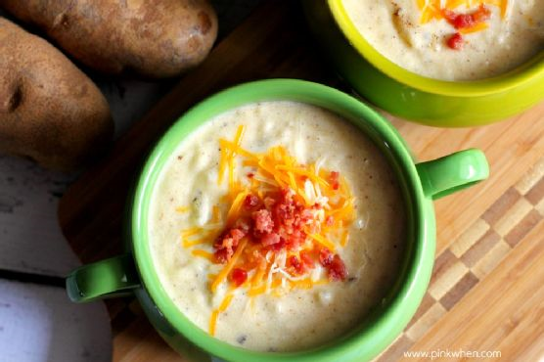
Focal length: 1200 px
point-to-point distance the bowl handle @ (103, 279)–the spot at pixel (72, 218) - 95 mm
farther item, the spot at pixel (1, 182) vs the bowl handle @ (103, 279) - the spot at pixel (1, 182)
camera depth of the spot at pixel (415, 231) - 522 mm
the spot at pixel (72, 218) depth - 600 mm
